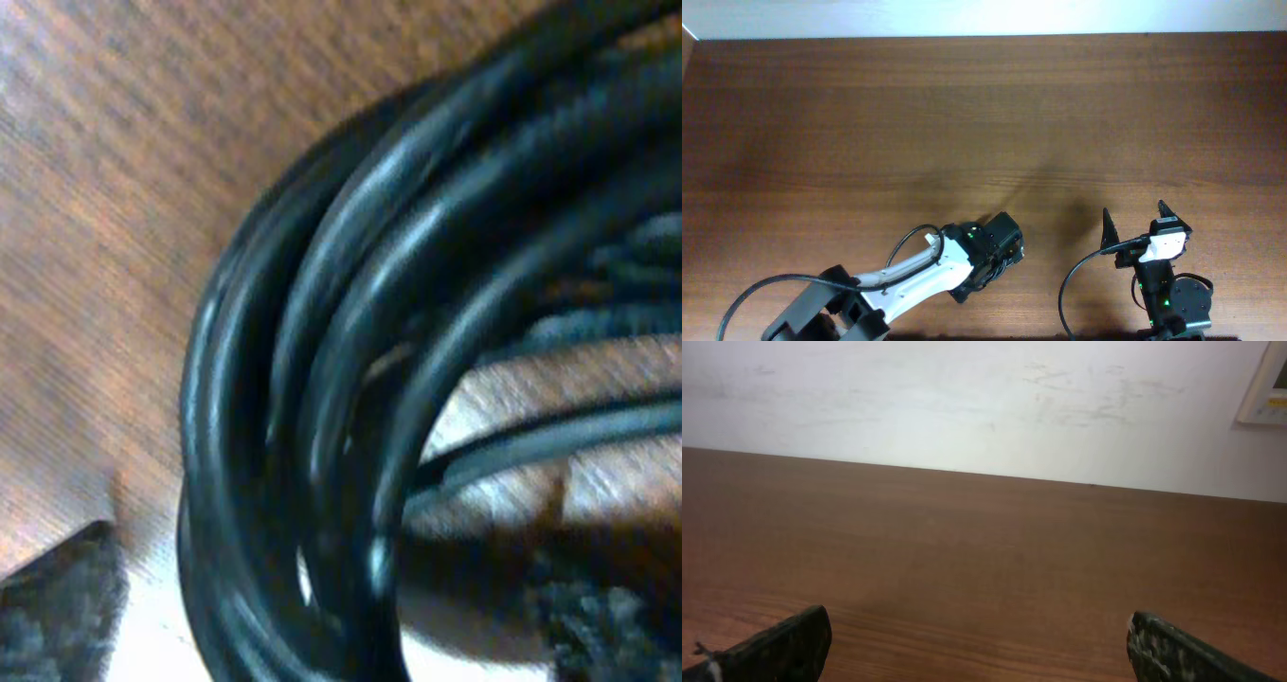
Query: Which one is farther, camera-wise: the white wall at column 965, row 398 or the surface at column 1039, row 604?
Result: The white wall at column 965, row 398
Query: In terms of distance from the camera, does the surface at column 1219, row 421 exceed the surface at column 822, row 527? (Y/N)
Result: Y
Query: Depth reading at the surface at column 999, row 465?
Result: 0.626 metres
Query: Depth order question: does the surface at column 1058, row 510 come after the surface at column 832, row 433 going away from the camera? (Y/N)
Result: N
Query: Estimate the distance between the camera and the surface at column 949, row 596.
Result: 0.337 metres
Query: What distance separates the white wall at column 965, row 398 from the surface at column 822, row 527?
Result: 0.333 metres
